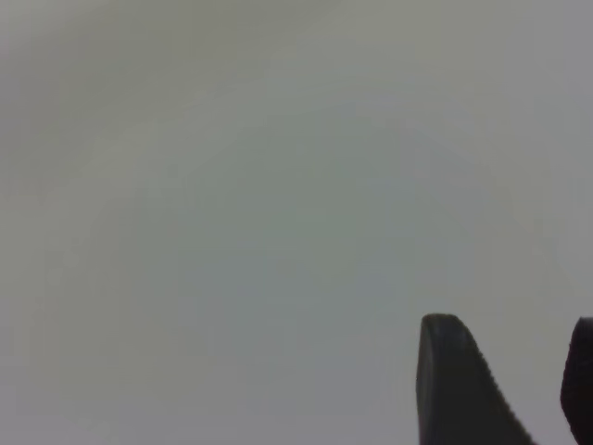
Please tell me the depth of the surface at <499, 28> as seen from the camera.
The camera is 0.402 meters from the surface at <499, 28>.
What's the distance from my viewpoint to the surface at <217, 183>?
It's about 0.386 meters away.
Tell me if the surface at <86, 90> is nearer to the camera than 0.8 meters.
Yes
